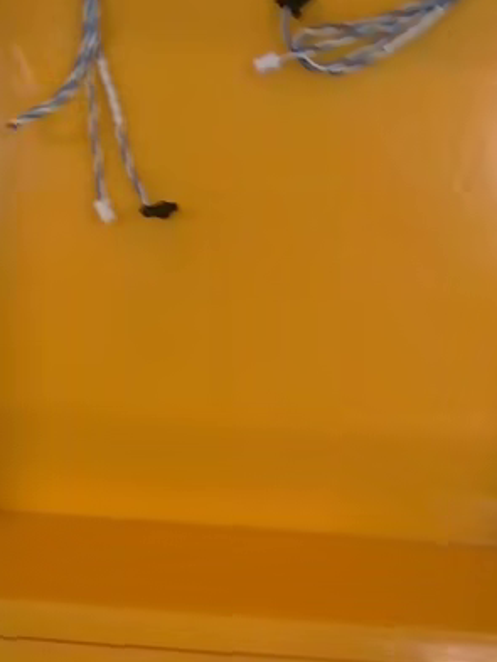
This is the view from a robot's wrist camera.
The depth at the surface at (113, 39) is 26.0 cm.
In this image, the depth of the surface at (90, 448) is roughly 28.2 cm.
The estimated depth of the surface at (93, 214) from the camera is 26.8 cm.
In this image, the depth of the surface at (130, 29) is roughly 26.0 cm.
Measured from the camera, the surface at (243, 346) is 27.9 cm away.
In camera coordinates, the surface at (401, 31) has a depth of 26.3 cm.
From the lens, the surface at (341, 406) is about 28.5 cm away.
